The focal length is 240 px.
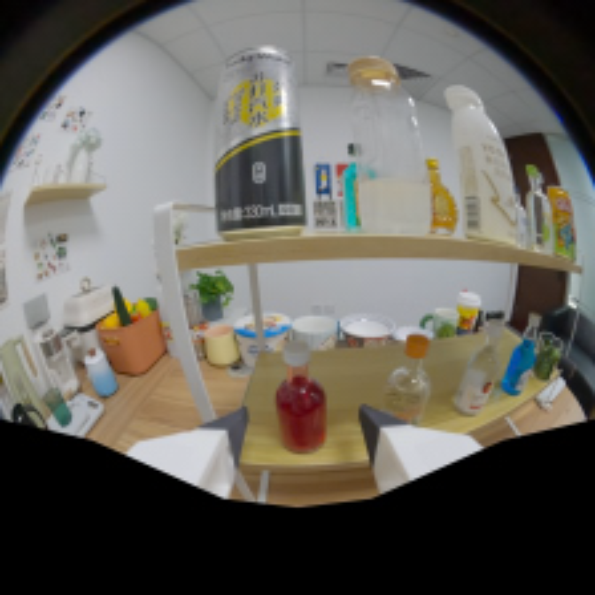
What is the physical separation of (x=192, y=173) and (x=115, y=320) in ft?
4.841

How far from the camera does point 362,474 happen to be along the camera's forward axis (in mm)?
262

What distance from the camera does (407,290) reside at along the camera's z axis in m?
1.970

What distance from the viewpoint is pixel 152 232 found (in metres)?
1.094

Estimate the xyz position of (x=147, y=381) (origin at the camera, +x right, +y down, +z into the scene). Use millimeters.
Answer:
(-399, 218, 493)

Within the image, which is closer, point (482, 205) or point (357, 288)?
point (482, 205)

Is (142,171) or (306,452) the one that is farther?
(142,171)

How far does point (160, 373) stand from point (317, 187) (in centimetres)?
173.5

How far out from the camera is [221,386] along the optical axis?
0.497 m

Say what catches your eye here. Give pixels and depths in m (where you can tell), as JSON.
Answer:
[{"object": "small blue bottle", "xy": [516, 367]}, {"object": "pale wooden two-tier shelf rack", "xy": [346, 251], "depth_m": 0.103}, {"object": "orange cap", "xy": [418, 346], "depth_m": 0.144}, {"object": "large clear glass jar", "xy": [386, 152]}, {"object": "white jug", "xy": [482, 166]}]

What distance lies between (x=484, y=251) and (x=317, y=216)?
1.838 meters

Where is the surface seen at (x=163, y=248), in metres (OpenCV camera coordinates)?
(-0.066, -0.025, 0.099)

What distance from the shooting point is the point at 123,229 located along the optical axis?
2.755 feet

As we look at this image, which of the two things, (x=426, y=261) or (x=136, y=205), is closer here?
(x=136, y=205)

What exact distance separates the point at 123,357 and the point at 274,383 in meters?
0.491

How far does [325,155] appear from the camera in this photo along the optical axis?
1.664m

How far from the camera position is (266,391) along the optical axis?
0.821ft

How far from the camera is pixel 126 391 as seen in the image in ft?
1.425
